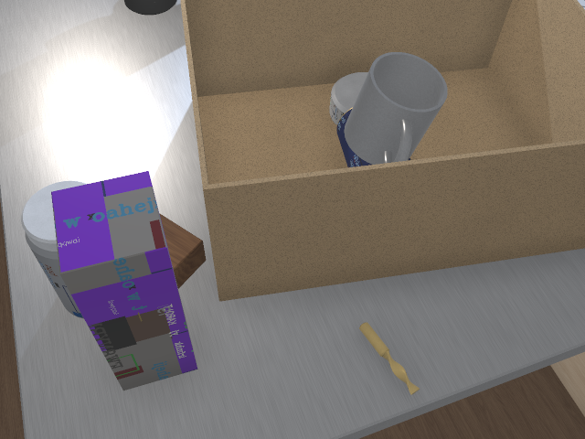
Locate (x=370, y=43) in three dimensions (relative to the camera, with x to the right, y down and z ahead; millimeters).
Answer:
(97, -218, 730)

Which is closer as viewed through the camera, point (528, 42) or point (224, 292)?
point (224, 292)

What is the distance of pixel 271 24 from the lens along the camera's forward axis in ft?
2.238

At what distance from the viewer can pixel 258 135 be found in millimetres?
709

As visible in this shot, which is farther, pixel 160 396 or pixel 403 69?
pixel 403 69

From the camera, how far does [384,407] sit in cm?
51.7

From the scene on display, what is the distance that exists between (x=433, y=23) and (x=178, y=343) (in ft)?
1.626

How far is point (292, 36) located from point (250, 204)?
0.315 metres

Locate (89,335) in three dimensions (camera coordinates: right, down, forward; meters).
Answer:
(-0.190, 0.108, 0.550)

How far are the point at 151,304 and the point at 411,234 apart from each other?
0.247 metres

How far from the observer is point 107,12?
2.807 ft

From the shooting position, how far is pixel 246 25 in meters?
0.677

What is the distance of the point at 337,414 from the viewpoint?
0.512 m

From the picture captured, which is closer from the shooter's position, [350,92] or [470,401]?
[350,92]

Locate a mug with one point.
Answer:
[391, 120]

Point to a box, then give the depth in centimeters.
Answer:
[123, 277], 38.7 centimeters

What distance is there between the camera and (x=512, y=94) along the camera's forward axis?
0.745 m

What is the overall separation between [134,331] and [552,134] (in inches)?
19.88

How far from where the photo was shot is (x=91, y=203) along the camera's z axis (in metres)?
0.397
